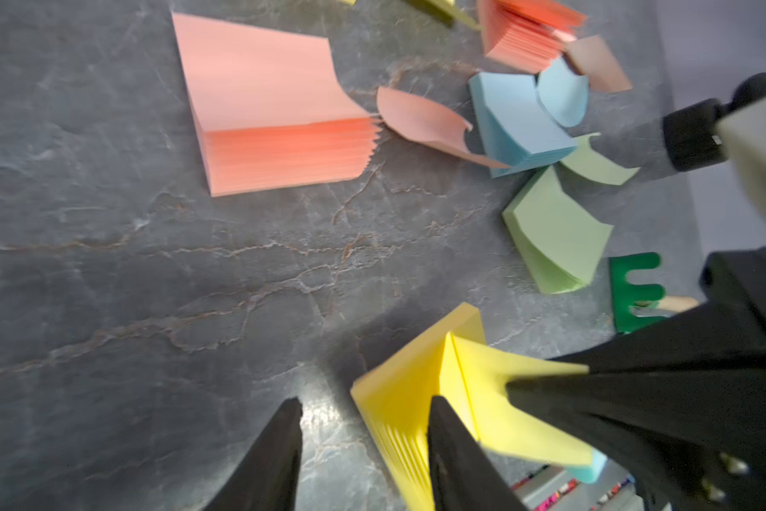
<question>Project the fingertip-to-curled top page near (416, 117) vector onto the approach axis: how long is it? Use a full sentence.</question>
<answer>Depth-wise, along the approach, the curled top page near (416, 117) lies in front of the fingers by 146 mm.</answer>
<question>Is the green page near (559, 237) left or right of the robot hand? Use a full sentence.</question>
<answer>Measured against the claw, the green page near (559, 237) lies right.</answer>
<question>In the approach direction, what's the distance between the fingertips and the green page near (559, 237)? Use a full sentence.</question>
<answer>Only counting the approach direction, the green page near (559, 237) is forward of the fingertip plane by 149 mm.</answer>
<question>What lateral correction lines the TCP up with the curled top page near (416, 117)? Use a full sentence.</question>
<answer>Measured sideways from the fingers, the position of the curled top page near (416, 117) is 39 mm to the right.</answer>
